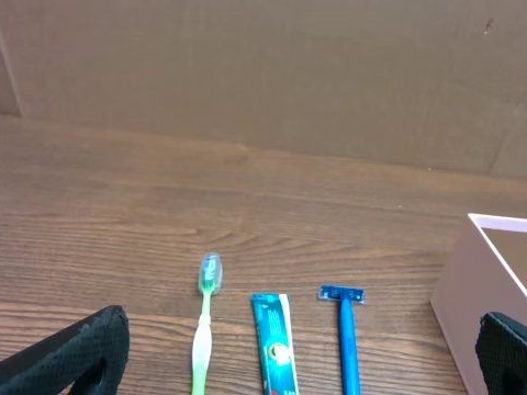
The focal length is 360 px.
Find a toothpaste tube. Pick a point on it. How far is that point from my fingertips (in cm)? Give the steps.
Where the fingertips would meet: at (303, 324), depth ≈ 9.5 cm
Toothpaste tube: at (272, 307), depth ≈ 30.1 cm
Forward = object depth − fingertip depth = 30.1 − 9.5 = 20.6 cm
Right of the fingertips ≈ -2.8 cm
Down from the fingertips ≈ 5.9 cm
Total distance = √(forward² + right² + down²) = √(20.6² + (-2.8)² + 5.9²) = 21.6 cm
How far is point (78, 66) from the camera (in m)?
0.535
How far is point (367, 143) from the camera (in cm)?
61.2
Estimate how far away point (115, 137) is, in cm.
56.6
